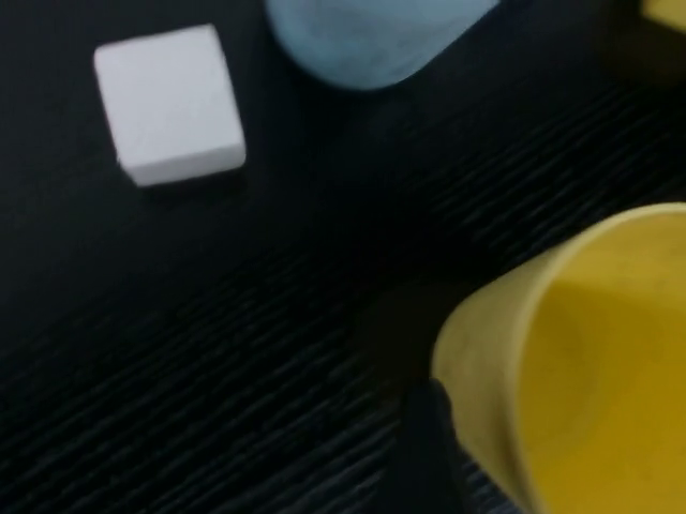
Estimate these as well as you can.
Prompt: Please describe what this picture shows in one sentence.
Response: The picture shows a yellow cup, a white block and part of a light blue object on a dark surface, with a bit of another yellow object at the upper right corner.

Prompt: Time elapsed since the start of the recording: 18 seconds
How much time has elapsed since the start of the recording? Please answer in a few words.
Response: 18 seconds

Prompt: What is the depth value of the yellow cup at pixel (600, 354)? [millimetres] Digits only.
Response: 211

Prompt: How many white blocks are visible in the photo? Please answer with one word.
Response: One

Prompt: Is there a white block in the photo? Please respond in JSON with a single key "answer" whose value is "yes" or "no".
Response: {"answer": "yes"}

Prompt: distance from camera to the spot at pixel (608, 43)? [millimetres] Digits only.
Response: 251

